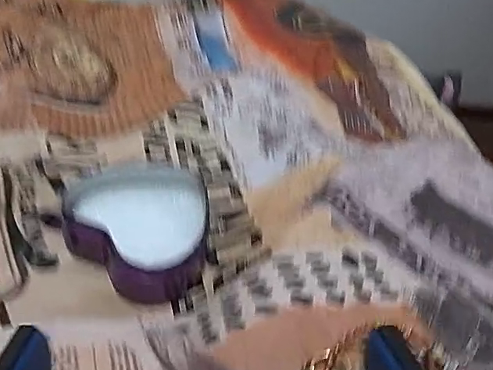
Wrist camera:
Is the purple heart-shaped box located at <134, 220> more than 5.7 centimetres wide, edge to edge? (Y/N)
Y
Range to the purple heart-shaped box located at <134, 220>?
307 millimetres.
